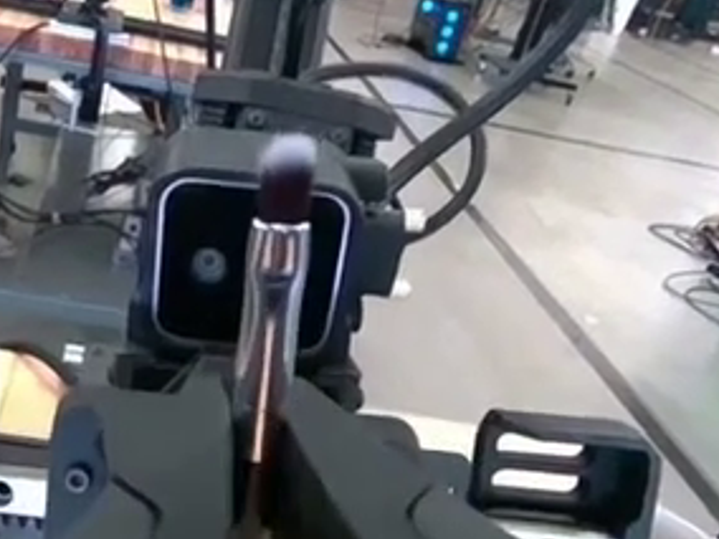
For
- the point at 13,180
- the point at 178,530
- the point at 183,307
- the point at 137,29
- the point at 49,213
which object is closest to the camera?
the point at 178,530

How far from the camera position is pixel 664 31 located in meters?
6.18

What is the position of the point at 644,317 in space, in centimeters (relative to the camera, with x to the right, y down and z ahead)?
(101.1, 17.7, 331.5)

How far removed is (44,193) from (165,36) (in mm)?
758

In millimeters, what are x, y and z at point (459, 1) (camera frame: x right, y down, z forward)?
(634, -1806, 5819)

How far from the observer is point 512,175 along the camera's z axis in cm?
452.0

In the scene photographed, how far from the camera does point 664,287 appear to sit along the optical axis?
3.66 m

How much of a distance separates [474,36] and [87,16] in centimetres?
465.3

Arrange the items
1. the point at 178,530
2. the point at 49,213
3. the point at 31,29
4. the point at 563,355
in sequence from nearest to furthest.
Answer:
1. the point at 178,530
2. the point at 31,29
3. the point at 49,213
4. the point at 563,355

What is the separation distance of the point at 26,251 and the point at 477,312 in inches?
62.76

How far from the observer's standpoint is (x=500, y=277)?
10.792 ft

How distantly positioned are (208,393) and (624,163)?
541.3 cm

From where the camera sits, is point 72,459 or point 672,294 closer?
point 72,459

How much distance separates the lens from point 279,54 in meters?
0.35

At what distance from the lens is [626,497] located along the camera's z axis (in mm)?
204

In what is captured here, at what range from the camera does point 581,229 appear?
13.232ft

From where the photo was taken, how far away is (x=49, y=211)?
6.888 feet

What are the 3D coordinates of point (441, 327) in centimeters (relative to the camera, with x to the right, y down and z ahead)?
(25.0, 18.9, 280.3)

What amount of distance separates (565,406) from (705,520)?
0.46 m

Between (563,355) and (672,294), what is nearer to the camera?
(563,355)

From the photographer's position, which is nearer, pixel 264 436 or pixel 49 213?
pixel 264 436

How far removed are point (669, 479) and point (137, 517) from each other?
250.2 centimetres

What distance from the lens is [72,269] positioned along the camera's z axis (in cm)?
194.6
